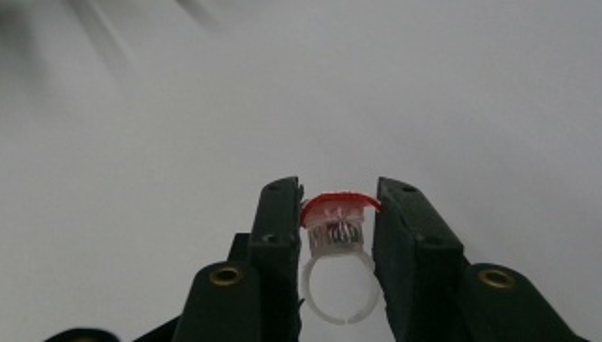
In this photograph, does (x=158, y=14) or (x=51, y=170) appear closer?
(x=51, y=170)

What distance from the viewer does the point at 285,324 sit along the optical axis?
7.5 cm

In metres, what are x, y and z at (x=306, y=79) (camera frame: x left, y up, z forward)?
(-0.003, 0.052, 0.233)

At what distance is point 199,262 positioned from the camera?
0.599ft

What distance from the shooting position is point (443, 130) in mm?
195

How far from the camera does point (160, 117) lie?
240 millimetres

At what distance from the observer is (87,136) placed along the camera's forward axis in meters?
0.243

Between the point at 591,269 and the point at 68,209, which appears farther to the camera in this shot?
the point at 68,209

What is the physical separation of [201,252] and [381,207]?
0.116 metres

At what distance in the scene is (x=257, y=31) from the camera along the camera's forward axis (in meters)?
0.266

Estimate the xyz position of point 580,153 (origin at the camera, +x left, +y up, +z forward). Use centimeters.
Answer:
(-11.9, 0.8, 17.4)

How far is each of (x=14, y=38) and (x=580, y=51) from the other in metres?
0.390

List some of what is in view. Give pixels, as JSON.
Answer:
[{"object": "small toy ring", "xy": [334, 237]}]

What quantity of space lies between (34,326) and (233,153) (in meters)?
0.121

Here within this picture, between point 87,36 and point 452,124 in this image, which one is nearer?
point 452,124

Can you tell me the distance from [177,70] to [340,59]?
4.11 inches

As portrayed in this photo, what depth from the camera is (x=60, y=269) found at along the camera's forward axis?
19.5 centimetres

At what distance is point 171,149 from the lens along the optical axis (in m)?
0.224
